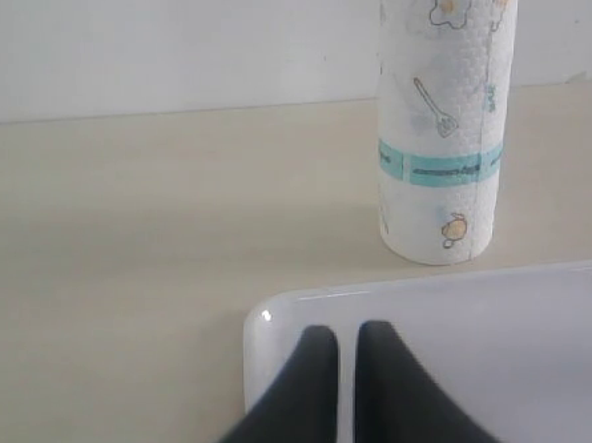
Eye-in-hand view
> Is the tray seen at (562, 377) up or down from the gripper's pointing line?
Down
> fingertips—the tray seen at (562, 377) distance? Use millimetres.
About 268 millimetres
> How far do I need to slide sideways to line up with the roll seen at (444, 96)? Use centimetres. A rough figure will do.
6 centimetres to the right
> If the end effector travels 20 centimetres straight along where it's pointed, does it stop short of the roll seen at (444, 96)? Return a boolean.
True
